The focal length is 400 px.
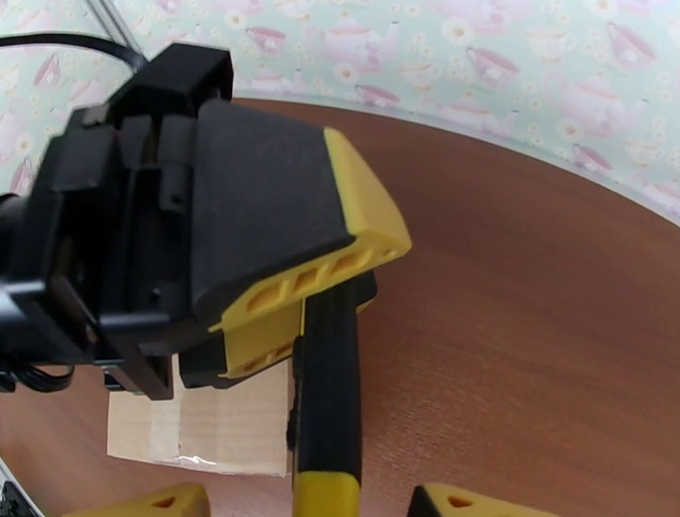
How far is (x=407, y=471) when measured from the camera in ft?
1.030

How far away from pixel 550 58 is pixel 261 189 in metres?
0.443

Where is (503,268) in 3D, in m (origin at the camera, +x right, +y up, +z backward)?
(0.173, -0.007, -0.392)

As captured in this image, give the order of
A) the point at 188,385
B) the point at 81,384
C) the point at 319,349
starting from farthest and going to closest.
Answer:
the point at 81,384 > the point at 188,385 > the point at 319,349

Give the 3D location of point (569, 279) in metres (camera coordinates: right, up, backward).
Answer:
(0.250, -0.016, -0.374)

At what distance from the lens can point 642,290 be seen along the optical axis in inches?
13.81

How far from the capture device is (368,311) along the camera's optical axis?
1.289ft

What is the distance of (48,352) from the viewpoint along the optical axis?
0.256 ft

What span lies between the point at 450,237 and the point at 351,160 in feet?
1.116

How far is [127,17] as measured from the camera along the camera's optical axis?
53.5cm

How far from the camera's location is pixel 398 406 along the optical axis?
344 mm

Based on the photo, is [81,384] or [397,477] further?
[81,384]

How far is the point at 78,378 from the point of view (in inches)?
16.13

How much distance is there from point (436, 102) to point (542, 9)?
0.740ft

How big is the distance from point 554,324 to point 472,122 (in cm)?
30.2

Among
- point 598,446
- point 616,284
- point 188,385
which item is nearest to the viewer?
point 188,385

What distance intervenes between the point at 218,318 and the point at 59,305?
3.6 cm

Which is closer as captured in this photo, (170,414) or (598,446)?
(170,414)

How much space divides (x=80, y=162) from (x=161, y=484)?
39.3cm

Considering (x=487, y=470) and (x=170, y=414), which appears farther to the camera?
(x=487, y=470)

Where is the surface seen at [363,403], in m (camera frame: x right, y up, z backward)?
(0.023, -0.134, -0.351)

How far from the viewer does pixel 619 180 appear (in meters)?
0.440

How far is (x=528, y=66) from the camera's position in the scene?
1.269 feet
